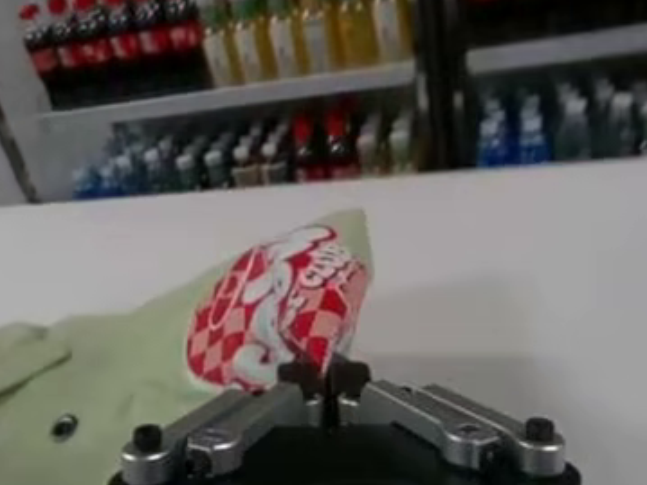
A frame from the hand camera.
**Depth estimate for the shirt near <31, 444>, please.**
31.5 centimetres

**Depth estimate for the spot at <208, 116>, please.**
158.3 centimetres

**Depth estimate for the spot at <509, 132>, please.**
124.6 centimetres

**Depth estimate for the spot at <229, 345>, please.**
28.2 centimetres

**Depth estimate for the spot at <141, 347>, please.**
36.5 centimetres

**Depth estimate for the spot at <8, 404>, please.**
34.7 centimetres

